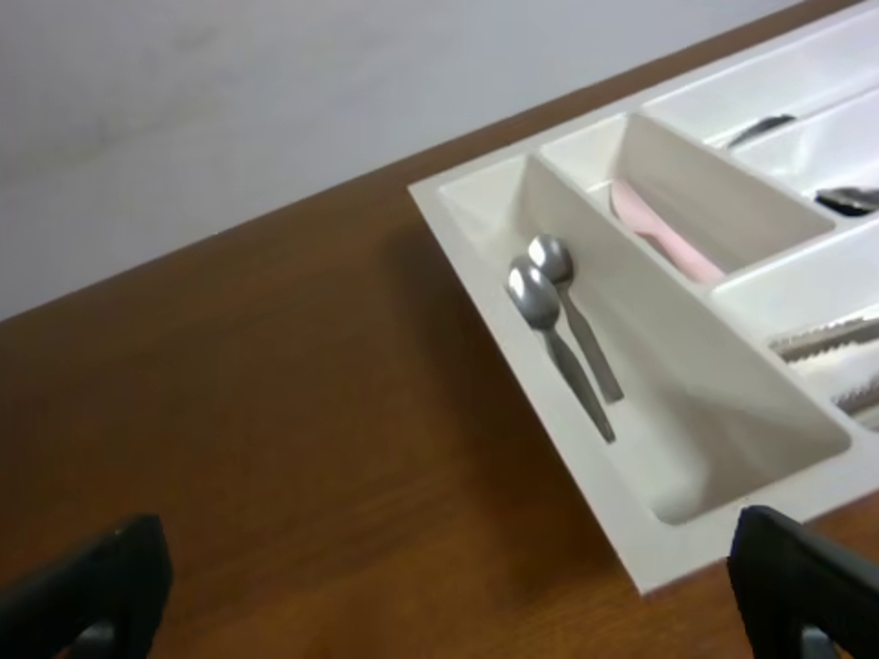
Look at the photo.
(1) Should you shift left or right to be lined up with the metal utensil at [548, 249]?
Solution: Right
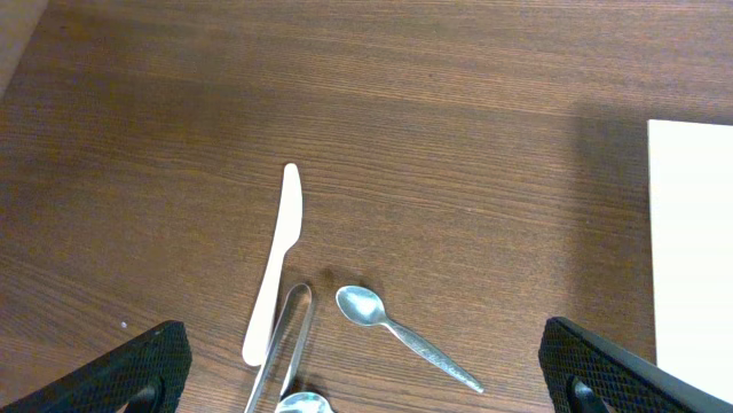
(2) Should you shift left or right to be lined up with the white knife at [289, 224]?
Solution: Left
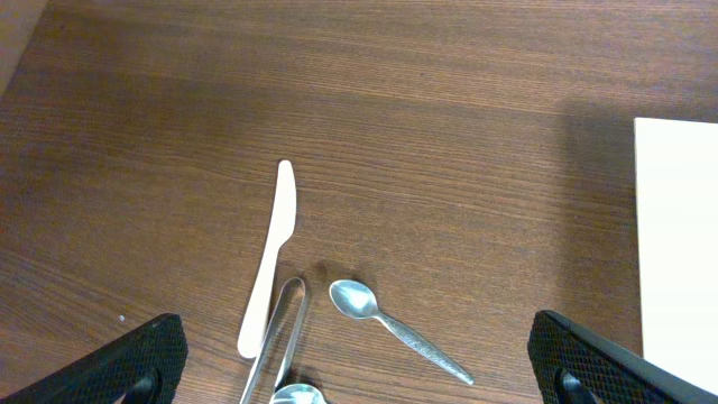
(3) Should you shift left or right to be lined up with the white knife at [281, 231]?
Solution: Left
